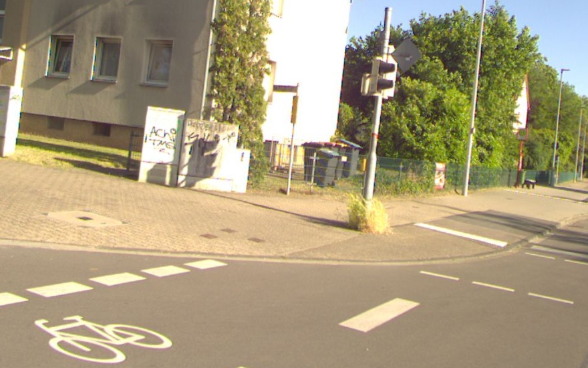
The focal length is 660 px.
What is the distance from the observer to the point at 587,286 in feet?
30.2

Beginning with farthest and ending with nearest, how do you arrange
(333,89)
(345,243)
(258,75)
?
(333,89) → (258,75) → (345,243)

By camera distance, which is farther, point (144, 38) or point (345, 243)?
point (144, 38)

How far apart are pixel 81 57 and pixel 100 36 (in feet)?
3.34

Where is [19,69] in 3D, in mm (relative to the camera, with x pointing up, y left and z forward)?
(3699, 9235, 21763)

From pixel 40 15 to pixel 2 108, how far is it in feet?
28.6

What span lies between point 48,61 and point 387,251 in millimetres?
15738

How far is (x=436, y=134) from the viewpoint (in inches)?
1001

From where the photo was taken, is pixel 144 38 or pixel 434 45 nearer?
pixel 144 38

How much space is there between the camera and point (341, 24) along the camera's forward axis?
2581cm

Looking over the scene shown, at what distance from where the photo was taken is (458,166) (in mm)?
26252

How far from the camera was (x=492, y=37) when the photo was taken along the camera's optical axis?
28143 millimetres

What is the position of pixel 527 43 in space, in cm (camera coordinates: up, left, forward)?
(600, -1033, 2890)

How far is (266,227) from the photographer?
10.3 metres

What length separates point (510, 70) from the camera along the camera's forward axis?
97.1 ft

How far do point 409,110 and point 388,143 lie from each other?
1.53m

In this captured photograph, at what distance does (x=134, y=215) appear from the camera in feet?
30.9

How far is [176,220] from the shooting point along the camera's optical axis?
31.5ft

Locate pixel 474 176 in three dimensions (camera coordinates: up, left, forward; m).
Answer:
(0.33, -7.35, 26.98)

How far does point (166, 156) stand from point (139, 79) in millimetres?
7169

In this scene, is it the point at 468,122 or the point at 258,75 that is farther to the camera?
the point at 468,122

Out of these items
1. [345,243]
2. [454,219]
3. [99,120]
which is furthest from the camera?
[99,120]

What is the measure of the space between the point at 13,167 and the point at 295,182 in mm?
6900
